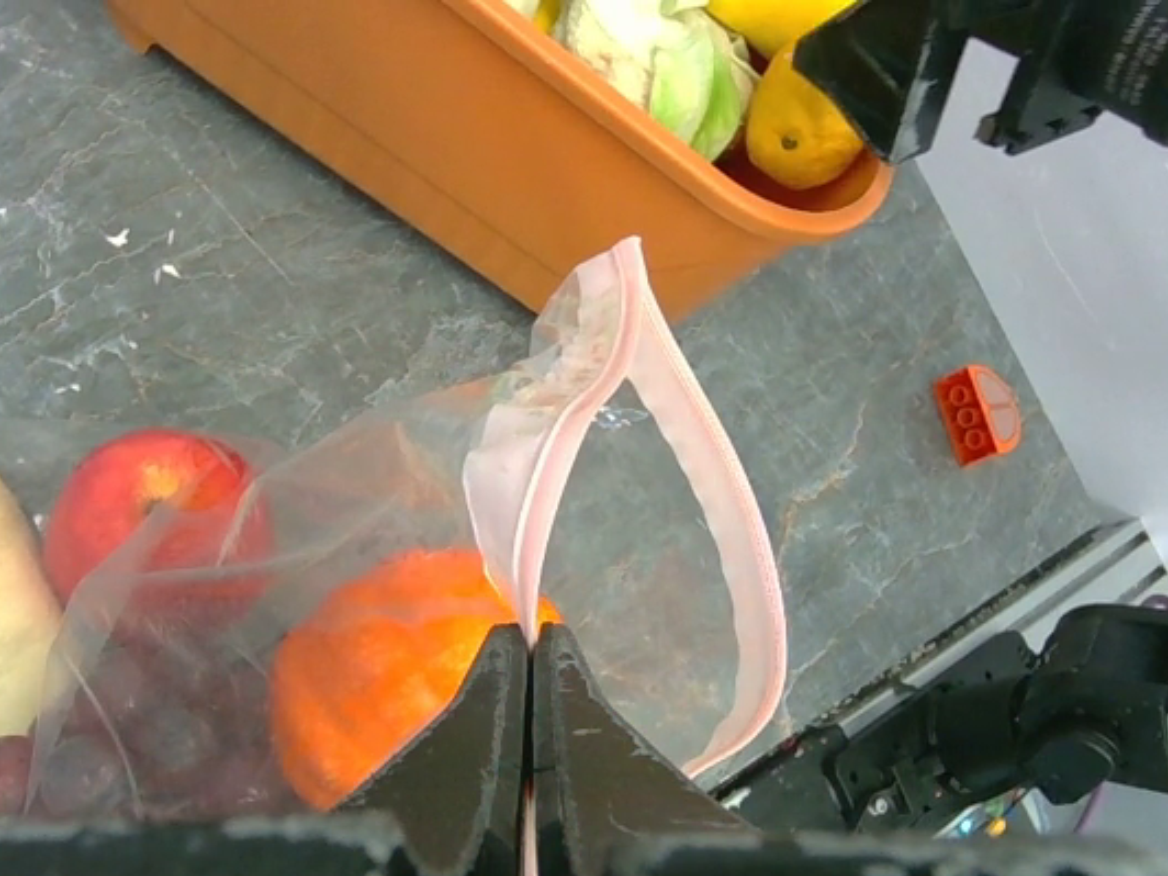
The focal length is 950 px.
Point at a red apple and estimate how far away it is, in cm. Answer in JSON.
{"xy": [156, 470], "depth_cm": 32.2}
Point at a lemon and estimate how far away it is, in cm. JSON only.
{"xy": [804, 141], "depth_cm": 42.1}
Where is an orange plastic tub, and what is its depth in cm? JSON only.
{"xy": [429, 97], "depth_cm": 38.8}
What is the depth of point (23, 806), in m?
0.273
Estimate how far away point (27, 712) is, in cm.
28.6
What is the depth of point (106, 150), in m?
0.429
